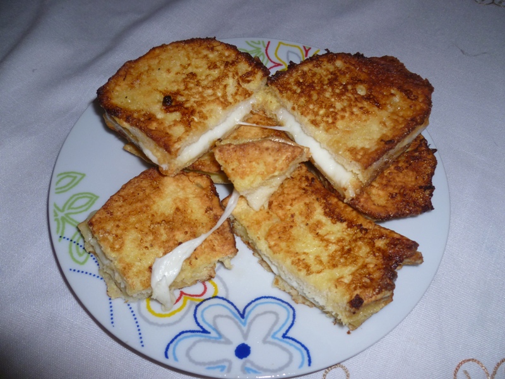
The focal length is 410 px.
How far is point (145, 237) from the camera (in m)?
0.224
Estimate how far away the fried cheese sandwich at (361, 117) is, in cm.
24.9
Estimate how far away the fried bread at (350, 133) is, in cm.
24.9
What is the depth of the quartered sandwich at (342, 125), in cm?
24.9
